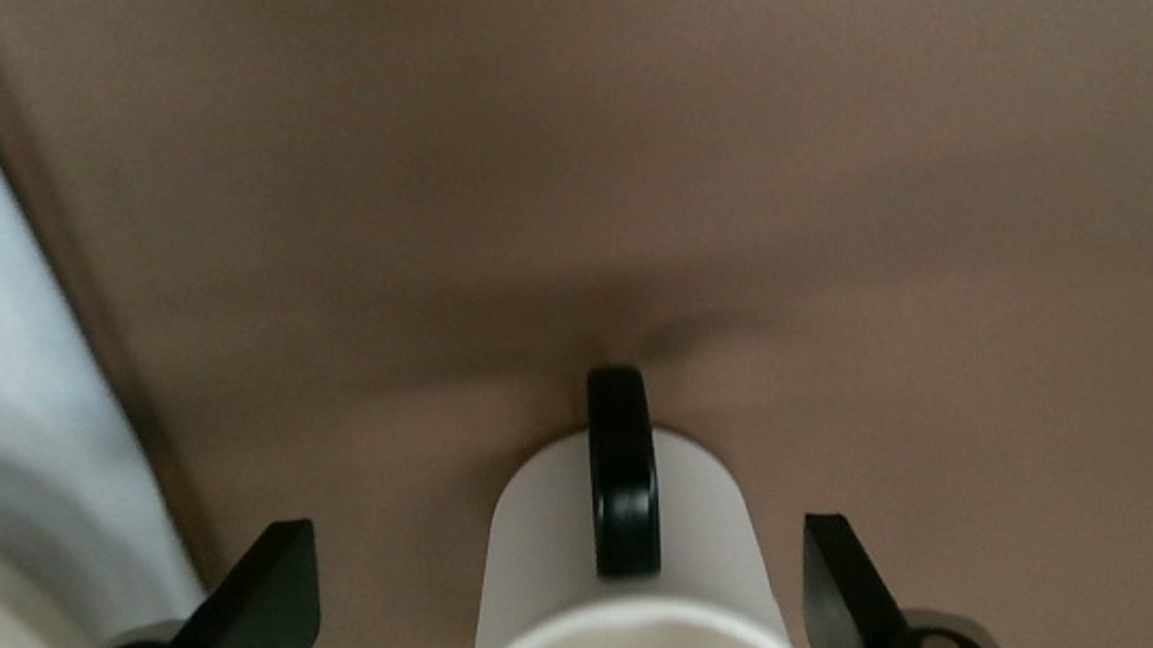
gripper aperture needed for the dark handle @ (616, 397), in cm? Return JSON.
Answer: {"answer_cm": 1.6}
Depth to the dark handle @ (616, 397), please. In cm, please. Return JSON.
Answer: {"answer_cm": 22.9}
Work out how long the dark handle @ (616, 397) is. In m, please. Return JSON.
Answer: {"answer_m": 0.057}
